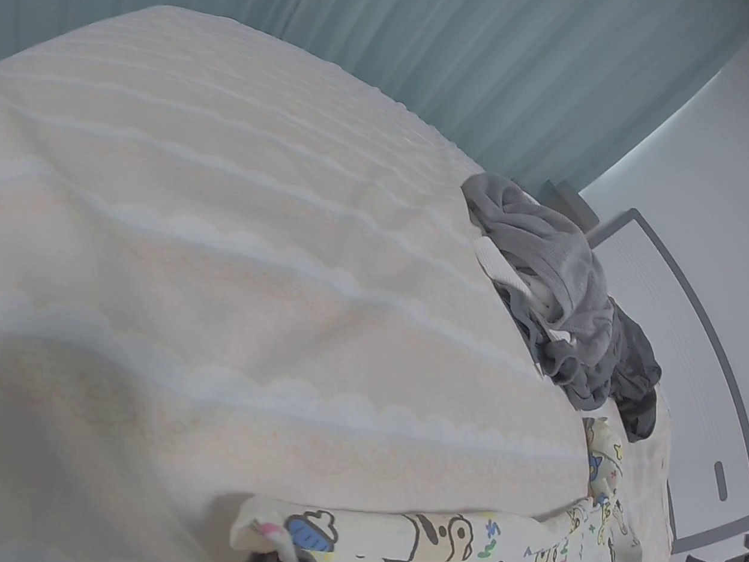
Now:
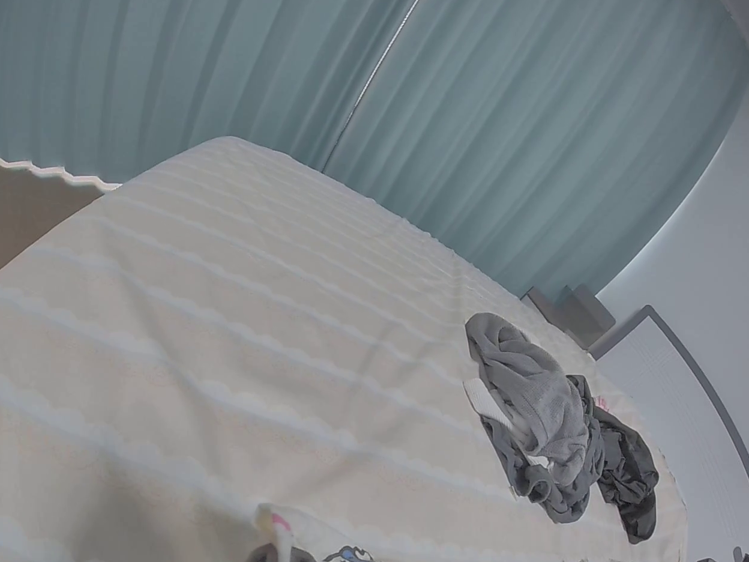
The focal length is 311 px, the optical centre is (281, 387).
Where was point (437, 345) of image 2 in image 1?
[435, 199]
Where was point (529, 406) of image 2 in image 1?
[550, 269]
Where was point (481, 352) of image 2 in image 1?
[483, 215]
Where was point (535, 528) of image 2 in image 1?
[564, 415]
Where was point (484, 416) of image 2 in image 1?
[497, 282]
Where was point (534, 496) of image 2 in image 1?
[558, 377]
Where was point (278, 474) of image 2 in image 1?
[247, 327]
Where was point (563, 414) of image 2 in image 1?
[587, 283]
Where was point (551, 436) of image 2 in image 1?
[575, 306]
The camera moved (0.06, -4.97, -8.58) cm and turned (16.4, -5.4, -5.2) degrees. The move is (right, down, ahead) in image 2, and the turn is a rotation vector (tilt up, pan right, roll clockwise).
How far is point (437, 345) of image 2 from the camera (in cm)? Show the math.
Match in image 1: (435, 199)
Lens distortion: too large to triangulate
Depth ~ 43.1 cm
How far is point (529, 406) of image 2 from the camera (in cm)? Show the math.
Match in image 1: (550, 269)
Lens distortion: too large to triangulate
Depth ~ 33.5 cm
